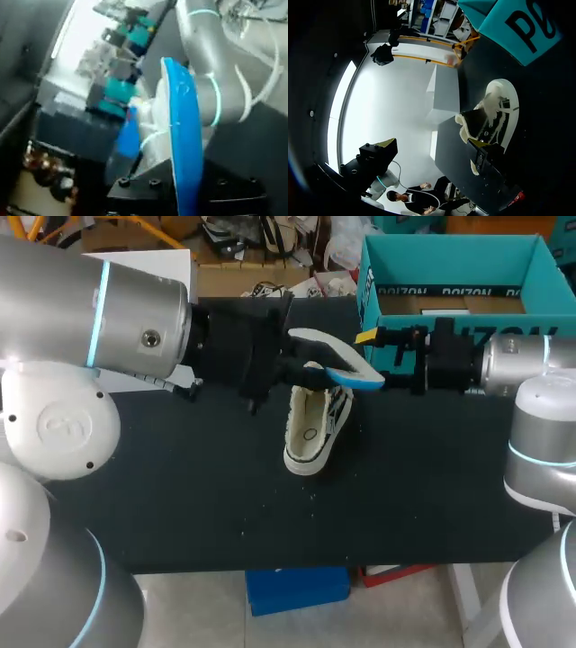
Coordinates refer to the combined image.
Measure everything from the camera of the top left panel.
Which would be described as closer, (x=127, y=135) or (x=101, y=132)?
(x=127, y=135)

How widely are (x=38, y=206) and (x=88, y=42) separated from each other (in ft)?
14.949

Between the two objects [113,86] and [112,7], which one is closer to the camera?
[112,7]

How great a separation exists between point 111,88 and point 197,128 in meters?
1.945

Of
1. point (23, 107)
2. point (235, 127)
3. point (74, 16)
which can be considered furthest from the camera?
point (74, 16)

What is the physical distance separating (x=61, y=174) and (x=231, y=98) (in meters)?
3.837

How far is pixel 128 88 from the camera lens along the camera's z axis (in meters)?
2.167

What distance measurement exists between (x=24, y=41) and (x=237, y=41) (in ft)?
17.720

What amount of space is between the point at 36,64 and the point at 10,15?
212.8 centimetres

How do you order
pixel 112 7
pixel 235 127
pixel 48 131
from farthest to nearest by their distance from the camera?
pixel 48 131
pixel 112 7
pixel 235 127

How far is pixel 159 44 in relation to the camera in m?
1.983

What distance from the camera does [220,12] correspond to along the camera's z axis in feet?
8.585

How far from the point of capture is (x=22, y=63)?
217.99 inches

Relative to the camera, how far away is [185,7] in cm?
40.5

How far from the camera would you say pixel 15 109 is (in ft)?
15.604

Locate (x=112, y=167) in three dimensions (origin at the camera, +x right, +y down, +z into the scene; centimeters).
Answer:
(-25.4, 46.5, 170.0)

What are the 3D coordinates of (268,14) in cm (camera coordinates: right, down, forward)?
(105.6, -80.8, 159.4)

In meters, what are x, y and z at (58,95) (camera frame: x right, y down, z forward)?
(-2.418, -0.312, 5.990)

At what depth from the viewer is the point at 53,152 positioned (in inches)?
152.95

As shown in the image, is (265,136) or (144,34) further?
(144,34)

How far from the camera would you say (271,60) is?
134.6 centimetres

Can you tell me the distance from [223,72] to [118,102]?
1.707 metres

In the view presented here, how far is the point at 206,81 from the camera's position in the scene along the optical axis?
1.192 ft
